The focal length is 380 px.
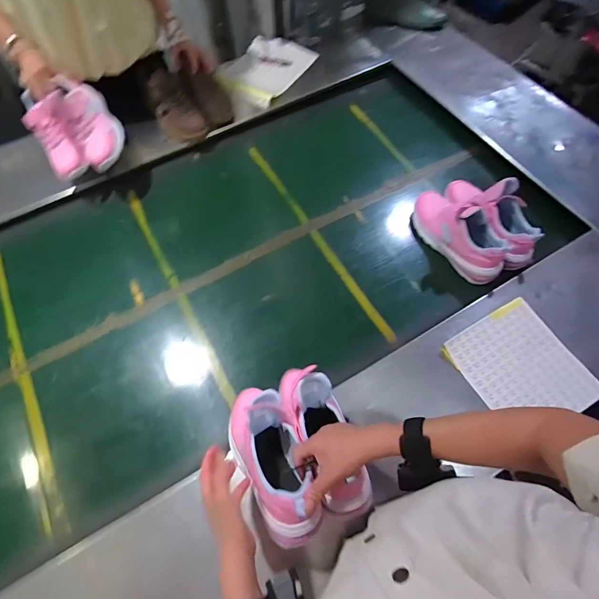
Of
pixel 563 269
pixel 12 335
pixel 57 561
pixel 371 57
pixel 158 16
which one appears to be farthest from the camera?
pixel 371 57

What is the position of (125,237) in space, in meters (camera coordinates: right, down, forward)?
(-0.414, -0.147, 0.903)

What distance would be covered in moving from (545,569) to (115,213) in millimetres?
991

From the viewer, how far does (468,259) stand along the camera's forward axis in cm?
81.6

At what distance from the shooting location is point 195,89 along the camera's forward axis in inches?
39.33

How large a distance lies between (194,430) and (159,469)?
89 millimetres

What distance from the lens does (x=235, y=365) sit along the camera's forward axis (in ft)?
2.513

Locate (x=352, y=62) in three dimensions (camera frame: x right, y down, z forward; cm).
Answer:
(16.0, -71.0, 114.3)

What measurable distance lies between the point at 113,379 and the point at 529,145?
1.087 meters

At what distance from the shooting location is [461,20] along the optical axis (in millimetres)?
2216

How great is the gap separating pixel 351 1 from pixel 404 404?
1.186 meters

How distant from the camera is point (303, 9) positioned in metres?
1.033

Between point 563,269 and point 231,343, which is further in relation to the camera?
point 563,269

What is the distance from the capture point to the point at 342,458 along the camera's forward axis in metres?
0.480

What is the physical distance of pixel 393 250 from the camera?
860 mm

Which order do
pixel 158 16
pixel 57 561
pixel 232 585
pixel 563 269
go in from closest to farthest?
pixel 232 585, pixel 57 561, pixel 563 269, pixel 158 16

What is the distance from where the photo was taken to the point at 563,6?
1.625 metres

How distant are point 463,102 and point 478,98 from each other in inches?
1.47

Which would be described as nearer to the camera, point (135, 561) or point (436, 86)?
point (135, 561)

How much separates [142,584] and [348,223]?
2.685ft

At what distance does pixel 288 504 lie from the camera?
0.494 metres

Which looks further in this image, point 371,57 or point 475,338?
point 371,57

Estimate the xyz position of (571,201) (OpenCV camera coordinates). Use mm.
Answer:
(627, -225, 878)
